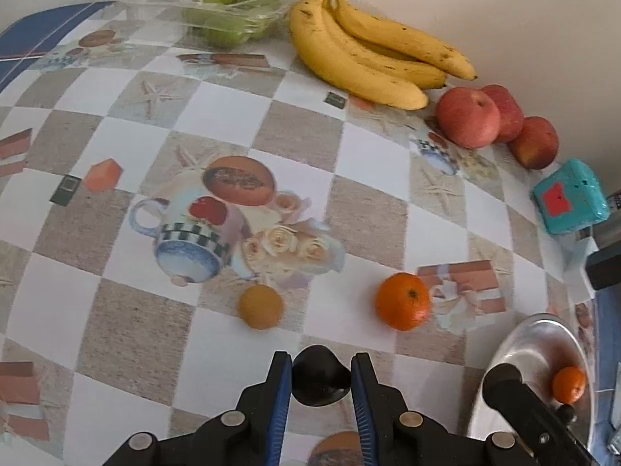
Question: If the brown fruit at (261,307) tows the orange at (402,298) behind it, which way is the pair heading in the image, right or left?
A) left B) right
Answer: A) left

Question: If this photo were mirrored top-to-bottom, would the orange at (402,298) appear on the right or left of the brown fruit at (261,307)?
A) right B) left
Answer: A) right

